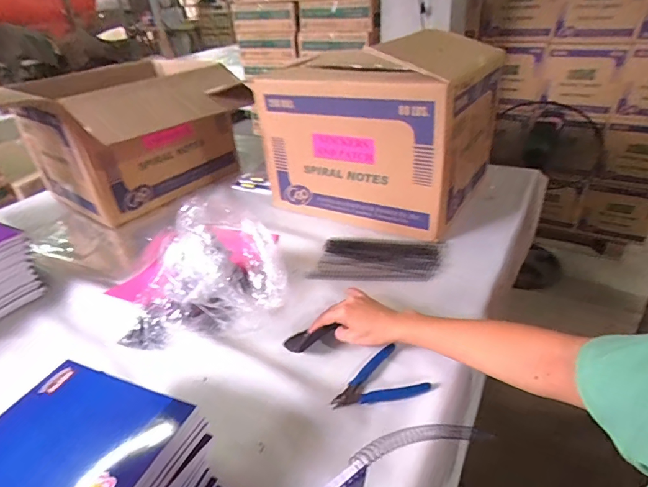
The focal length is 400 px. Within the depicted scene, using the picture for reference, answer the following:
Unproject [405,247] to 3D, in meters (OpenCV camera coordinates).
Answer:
(0.154, 0.008, 0.771)

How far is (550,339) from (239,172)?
0.879 m

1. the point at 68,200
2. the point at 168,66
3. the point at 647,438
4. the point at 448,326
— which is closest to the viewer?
the point at 647,438

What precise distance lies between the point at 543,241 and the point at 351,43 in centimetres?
131.4

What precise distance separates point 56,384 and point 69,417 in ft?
0.159

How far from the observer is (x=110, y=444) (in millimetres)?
392

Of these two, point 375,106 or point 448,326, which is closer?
point 448,326

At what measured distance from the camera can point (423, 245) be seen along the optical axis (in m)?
0.763

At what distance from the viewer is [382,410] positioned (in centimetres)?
49.0

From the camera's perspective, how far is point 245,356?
574 mm

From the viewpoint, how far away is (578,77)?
68.43 inches

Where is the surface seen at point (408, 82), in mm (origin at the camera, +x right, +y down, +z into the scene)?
(135, -256, 645)

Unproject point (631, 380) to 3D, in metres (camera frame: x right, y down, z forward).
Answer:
(0.231, 0.103, 0.303)

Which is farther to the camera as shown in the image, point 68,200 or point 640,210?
point 640,210

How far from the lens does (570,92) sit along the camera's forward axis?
5.754ft

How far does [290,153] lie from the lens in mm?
843

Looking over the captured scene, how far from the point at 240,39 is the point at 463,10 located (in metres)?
1.088

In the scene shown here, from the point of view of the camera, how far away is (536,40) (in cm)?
170.9

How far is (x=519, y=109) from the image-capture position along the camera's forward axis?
1739mm

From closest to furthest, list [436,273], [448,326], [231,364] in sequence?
1. [448,326]
2. [231,364]
3. [436,273]

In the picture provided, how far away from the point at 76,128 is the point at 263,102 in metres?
0.363

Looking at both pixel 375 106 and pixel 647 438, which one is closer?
pixel 647 438

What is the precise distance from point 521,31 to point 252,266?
1693mm
